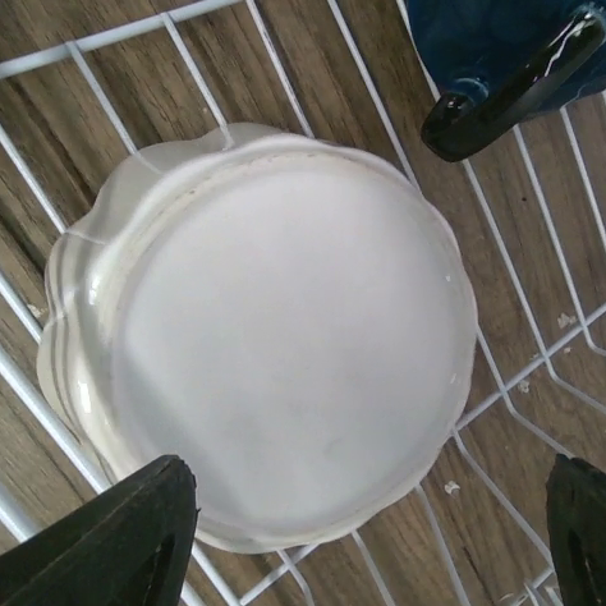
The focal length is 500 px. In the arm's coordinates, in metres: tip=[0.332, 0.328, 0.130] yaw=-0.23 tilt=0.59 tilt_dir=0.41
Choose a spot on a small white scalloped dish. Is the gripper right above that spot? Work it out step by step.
Small white scalloped dish: pixel (264, 333)
Spot straight below the gripper: (289, 418)
Offset right in the image ~ -0.007 m
Offset up in the image ~ 0.024 m
Image right, in the arm's axes = (cos(yaw), sin(yaw)) = (cos(-0.23), sin(-0.23)) = (0.974, -0.228)
Image up, in the arm's axes = (-sin(yaw), cos(yaw)) = (0.228, 0.974)
Move = offset right * image right + offset up * image up = -0.007 * (0.974, -0.228) + 0.024 * (0.228, 0.974) = (-0.001, 0.025) m
Target = tip + move = (0.332, 0.328) + (-0.001, 0.025) = (0.331, 0.353) m
Length of the move = sqrt((-0.001)**2 + 0.025**2) = 0.025 m
Lined up (within 0.02 m)? 0.025 >= 0.02, so no
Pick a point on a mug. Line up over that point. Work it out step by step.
Mug: pixel (532, 33)
Spot straight below the gripper: (289, 418)
Offset right in the image ~ 0.083 m
Offset up in the image ~ 0.116 m
Image right, in the arm's axes = (cos(yaw), sin(yaw)) = (cos(-0.23), sin(-0.23)) = (0.974, -0.228)
Image up, in the arm's axes = (-sin(yaw), cos(yaw)) = (0.228, 0.974)
Move = offset right * image right + offset up * image up = 0.083 * (0.974, -0.228) + 0.116 * (0.228, 0.974) = (0.107, 0.094) m
Target = tip + move = (0.332, 0.328) + (0.107, 0.094) = (0.439, 0.422) m
Length of the move = sqrt(0.107**2 + 0.094**2) = 0.142 m
Lined up before moving (within 0.02 m)? 0.142 >= 0.02, so no
